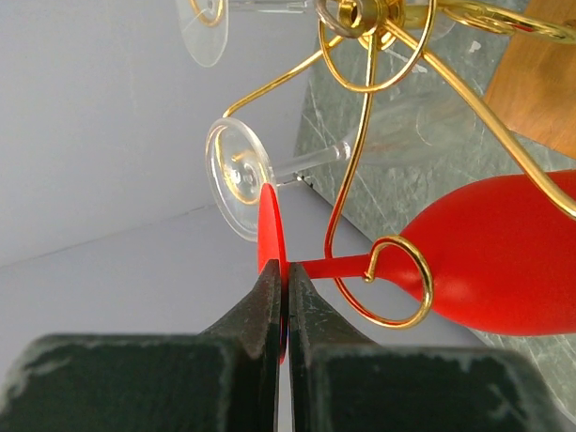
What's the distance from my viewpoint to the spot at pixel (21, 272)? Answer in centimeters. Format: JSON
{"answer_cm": 52.0}
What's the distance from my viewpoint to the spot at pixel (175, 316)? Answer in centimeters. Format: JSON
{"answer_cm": 50.3}
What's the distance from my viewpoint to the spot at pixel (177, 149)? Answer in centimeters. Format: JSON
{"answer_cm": 58.8}
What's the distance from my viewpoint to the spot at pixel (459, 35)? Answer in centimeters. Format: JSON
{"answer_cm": 42.5}
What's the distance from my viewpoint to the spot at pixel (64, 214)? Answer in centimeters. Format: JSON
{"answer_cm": 53.3}
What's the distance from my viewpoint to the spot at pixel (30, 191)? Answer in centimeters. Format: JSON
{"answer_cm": 48.6}
